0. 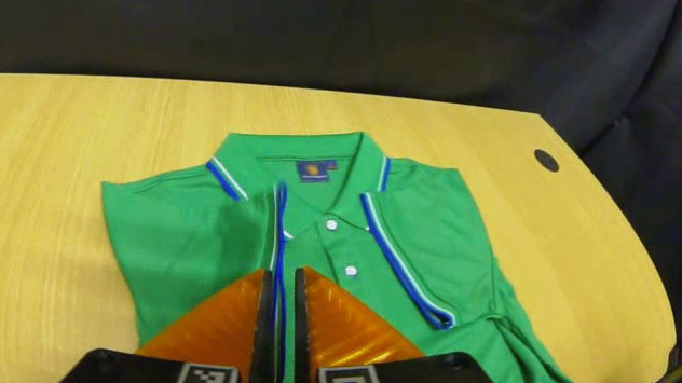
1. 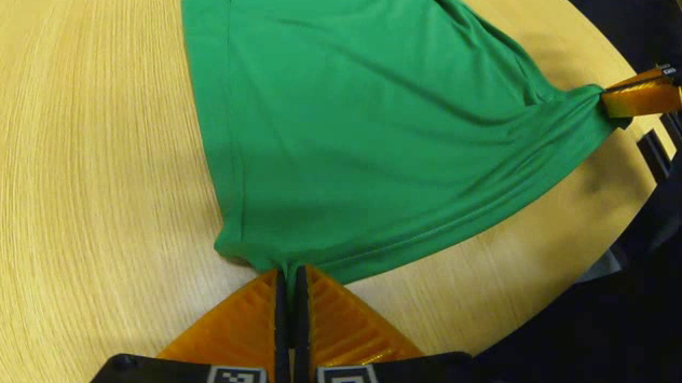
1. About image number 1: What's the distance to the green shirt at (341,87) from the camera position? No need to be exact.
roughly 23 cm
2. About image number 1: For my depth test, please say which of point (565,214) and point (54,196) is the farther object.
point (565,214)
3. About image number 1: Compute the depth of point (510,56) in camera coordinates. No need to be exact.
roughly 28 cm
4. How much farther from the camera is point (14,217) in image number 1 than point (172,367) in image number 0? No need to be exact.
7 cm
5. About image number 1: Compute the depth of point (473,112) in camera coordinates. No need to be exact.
roughly 24 cm
